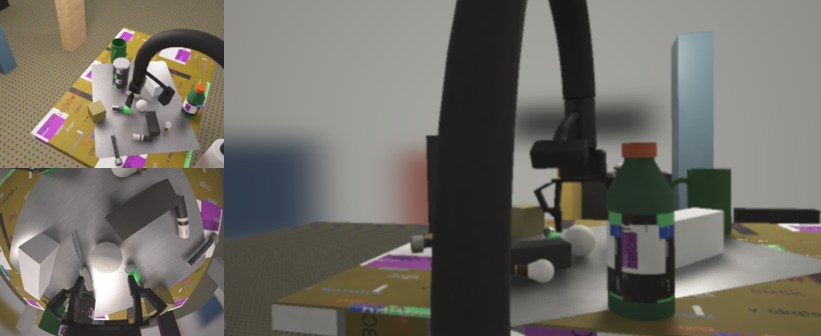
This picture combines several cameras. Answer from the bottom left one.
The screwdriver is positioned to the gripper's left.
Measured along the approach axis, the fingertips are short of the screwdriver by 1.5 centimeters.
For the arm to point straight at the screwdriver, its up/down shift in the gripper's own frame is 0.4 centimeters up.
